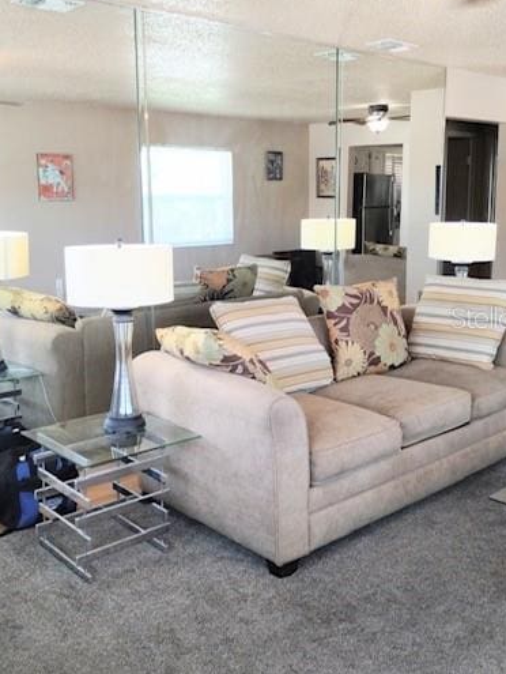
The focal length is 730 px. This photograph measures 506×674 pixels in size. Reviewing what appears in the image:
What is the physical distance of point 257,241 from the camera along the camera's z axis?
4957 mm

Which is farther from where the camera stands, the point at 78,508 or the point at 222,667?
the point at 78,508

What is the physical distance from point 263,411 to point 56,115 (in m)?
2.43

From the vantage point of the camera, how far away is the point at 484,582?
8.75 feet

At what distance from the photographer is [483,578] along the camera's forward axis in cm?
270

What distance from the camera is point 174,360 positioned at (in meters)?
3.13

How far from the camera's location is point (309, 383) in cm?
353

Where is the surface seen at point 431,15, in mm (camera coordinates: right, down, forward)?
(976, -1751, 3924)

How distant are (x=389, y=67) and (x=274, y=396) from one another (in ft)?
12.1

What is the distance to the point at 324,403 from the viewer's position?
325cm

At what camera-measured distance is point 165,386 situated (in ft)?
10.1

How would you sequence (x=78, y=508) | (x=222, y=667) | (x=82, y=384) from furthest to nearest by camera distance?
1. (x=82, y=384)
2. (x=78, y=508)
3. (x=222, y=667)

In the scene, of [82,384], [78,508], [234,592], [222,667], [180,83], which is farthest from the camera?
[180,83]

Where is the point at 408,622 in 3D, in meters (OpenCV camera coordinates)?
(0.51, 0.94, 2.42)

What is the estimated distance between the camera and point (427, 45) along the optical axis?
4791 millimetres

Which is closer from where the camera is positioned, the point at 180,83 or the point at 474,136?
the point at 180,83

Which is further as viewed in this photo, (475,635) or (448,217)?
(448,217)

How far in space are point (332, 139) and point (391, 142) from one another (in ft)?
2.52

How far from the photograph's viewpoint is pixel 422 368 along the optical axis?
3926mm

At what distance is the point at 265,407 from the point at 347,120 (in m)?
3.56

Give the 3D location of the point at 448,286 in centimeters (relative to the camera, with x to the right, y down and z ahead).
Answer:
(113, -29, 419)

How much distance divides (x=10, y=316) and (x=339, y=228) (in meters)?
2.59

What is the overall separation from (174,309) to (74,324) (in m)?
0.68
